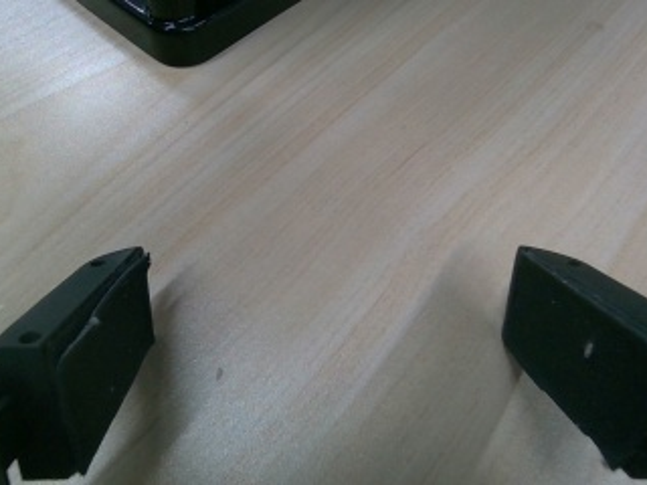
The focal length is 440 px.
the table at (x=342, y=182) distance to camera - 12.5 cm
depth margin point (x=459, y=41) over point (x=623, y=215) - 3.0 cm
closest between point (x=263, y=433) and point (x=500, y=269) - point (x=263, y=433)
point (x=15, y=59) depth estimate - 13.8 cm
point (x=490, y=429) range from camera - 9.8 cm
